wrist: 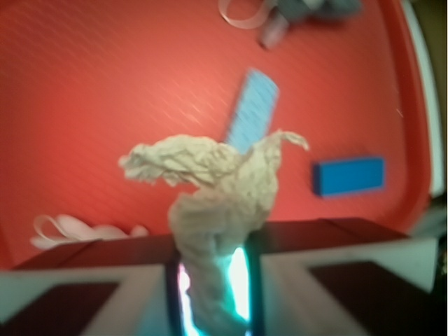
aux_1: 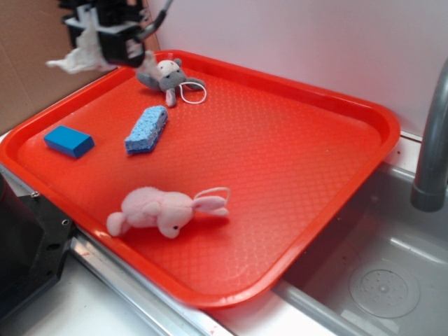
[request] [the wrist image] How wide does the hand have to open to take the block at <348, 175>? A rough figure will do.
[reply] 1 inch
